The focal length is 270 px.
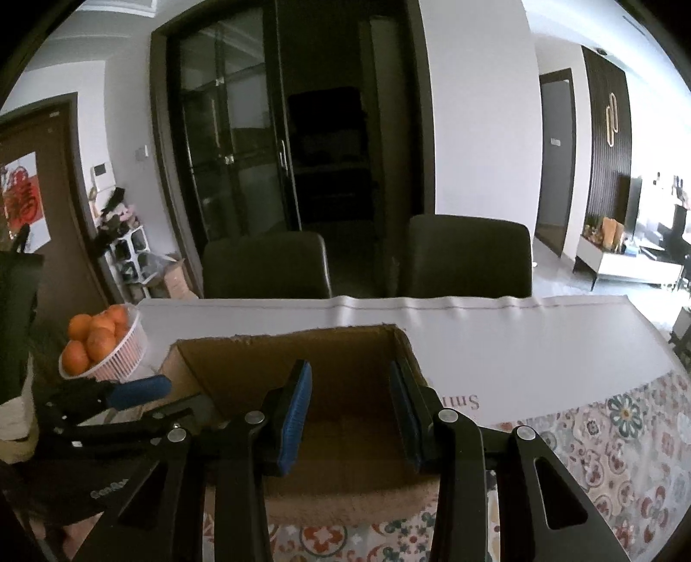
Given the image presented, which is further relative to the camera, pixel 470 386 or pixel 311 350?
pixel 470 386

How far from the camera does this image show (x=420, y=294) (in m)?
0.699

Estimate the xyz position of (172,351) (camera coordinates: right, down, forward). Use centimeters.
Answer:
(-18.2, 5.5, 22.6)

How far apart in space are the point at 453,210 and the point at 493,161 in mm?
337

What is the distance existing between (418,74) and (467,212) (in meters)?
0.732

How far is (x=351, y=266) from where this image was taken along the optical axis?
1.678m

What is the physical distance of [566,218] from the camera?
202.6 centimetres

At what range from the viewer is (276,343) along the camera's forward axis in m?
0.237

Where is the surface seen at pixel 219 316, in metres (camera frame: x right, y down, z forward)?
(-0.290, 0.042, 0.541)

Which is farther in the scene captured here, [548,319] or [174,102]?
[174,102]

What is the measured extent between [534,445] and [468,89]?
1376 mm

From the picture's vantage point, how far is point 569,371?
316 millimetres

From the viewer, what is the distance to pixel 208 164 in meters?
1.295

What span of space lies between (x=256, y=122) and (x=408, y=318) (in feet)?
4.388

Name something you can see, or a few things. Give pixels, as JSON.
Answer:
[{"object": "patterned cloth", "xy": [605, 454]}]

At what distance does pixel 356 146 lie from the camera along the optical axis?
4.222ft

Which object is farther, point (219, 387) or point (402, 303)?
point (402, 303)

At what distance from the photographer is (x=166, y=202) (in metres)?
1.321
